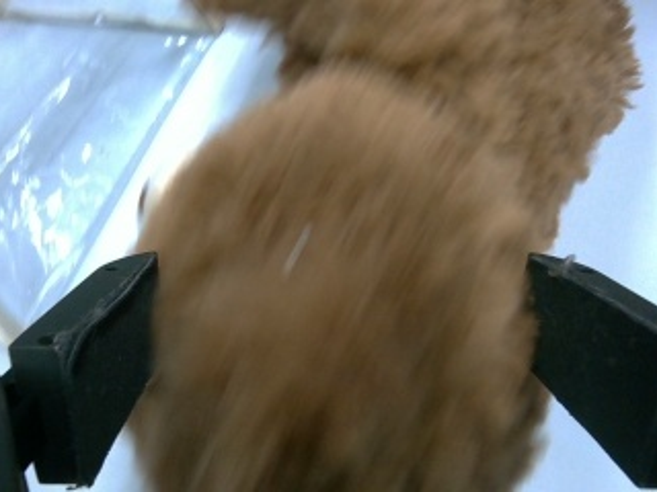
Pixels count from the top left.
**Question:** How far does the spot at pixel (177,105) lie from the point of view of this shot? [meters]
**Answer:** 0.286 m.

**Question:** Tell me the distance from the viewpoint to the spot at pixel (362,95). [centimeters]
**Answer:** 11.1 cm.

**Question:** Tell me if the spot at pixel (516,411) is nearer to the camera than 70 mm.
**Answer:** No.

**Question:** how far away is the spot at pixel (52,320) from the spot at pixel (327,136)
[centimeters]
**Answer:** 6.7 cm.

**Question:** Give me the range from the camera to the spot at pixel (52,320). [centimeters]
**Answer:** 6.7 cm.

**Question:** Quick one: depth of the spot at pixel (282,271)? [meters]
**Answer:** 0.094 m.

